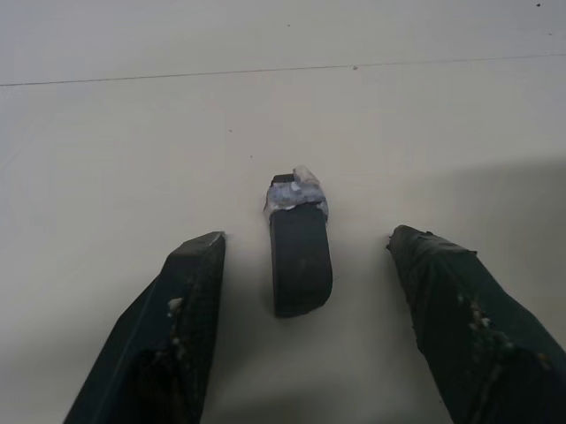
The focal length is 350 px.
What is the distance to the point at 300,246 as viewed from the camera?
8.7 centimetres

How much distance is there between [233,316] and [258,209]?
0.035 m

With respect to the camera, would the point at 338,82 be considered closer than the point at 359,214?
No

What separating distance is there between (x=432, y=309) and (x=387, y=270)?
2.8 centimetres

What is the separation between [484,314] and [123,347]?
0.064m

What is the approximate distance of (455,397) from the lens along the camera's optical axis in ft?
0.222

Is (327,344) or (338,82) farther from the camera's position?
(338,82)

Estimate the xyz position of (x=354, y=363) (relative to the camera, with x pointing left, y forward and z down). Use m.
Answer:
(-0.018, 0.087, 0.038)

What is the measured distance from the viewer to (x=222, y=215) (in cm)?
10.9

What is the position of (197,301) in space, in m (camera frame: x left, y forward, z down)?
(0.018, 0.073, 0.019)

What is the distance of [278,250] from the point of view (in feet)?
0.283

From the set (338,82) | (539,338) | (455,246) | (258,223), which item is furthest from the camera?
(338,82)

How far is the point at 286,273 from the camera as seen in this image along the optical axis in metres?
0.084

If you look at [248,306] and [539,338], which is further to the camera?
[248,306]

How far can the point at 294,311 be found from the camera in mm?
87

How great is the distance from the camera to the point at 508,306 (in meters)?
0.063

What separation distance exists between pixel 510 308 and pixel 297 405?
0.051m

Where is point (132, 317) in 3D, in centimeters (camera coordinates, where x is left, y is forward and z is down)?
(2.8, 6.4, 1.9)

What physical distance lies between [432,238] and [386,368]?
0.114 ft

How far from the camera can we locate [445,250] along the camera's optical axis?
0.078 m

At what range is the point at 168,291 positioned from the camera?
68 millimetres

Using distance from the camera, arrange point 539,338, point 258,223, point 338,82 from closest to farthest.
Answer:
1. point 539,338
2. point 258,223
3. point 338,82

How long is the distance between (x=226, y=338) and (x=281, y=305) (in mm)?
17
